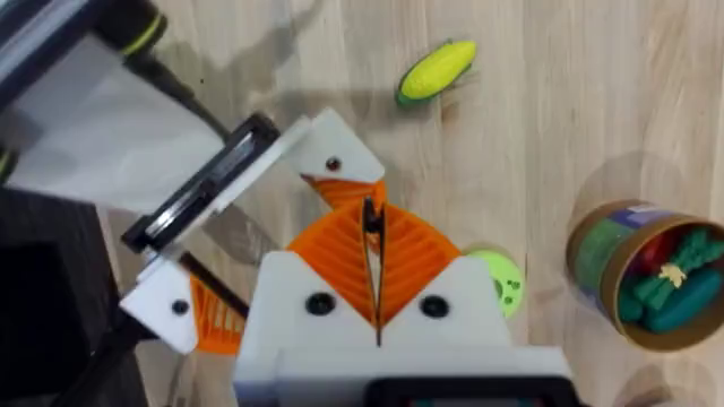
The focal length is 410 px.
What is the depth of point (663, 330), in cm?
42.7
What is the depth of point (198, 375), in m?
0.467
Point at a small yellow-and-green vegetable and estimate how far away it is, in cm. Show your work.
Position in the image: (436, 71)
Edge pixels: (397, 100), (474, 44)
Span in pixels = √((474 - 397)² + (100 - 44)²) = 95 px
Real span ≈ 9.0 cm
Distance from the camera = focal length · real span / span in pixels = 410 · 9.0 / 95 = 38.8 cm
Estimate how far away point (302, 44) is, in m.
0.402
